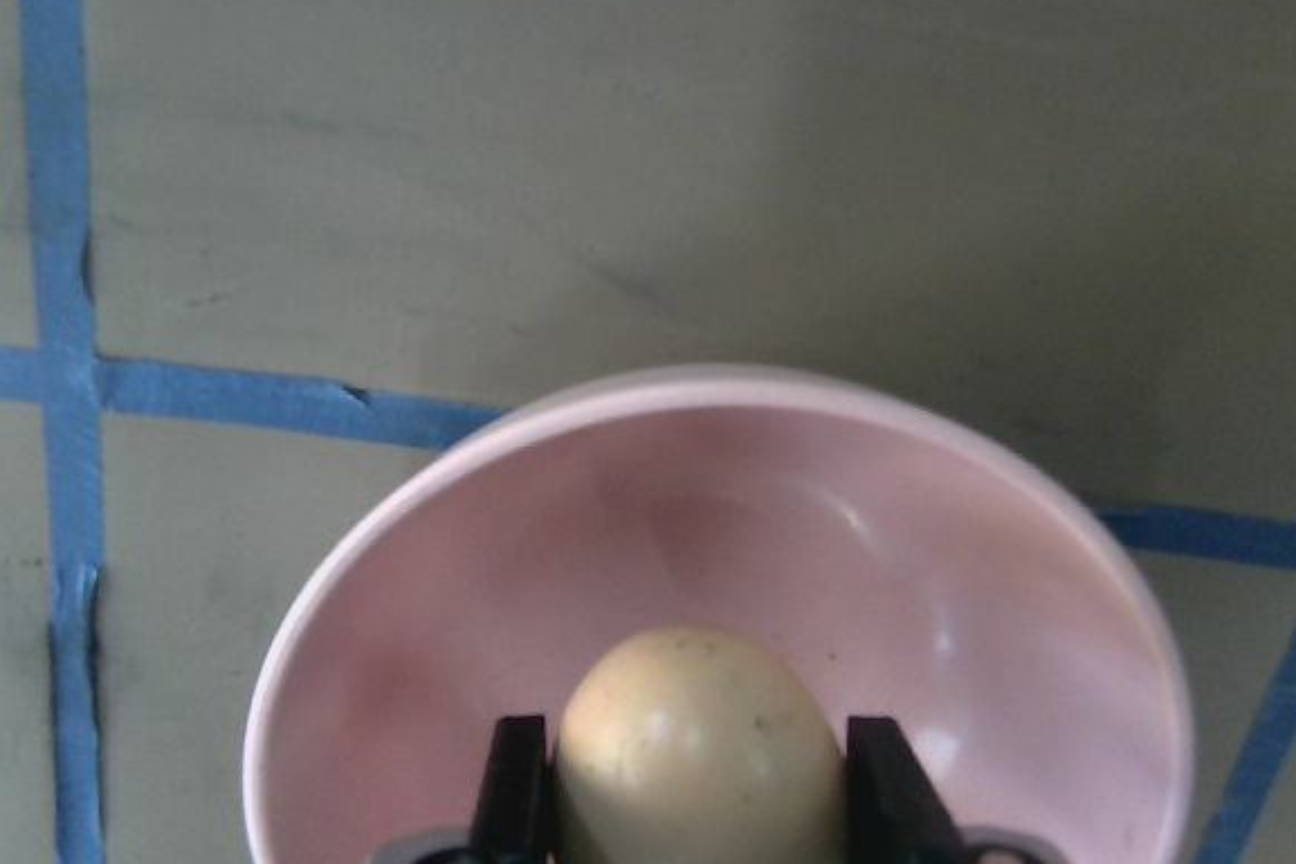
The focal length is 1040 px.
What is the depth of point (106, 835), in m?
0.207
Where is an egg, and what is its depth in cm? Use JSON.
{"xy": [699, 761], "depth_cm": 13.4}
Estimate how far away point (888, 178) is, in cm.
16.3
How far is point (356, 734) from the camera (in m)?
0.159
